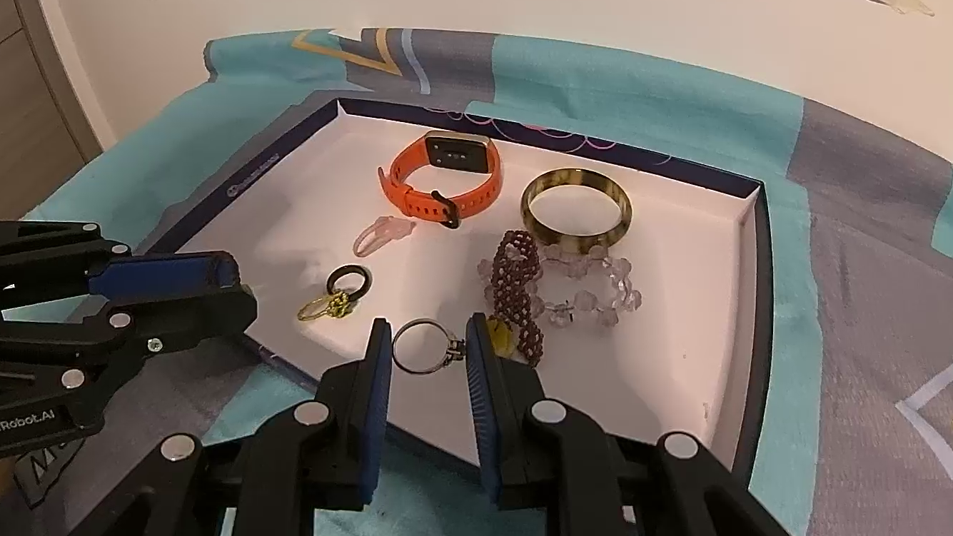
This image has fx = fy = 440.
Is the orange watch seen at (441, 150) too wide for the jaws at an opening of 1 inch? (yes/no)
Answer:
yes
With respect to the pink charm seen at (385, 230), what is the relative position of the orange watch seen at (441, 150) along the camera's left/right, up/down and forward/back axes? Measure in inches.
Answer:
1.2 inches right, 1.9 inches up, 1.3 inches forward
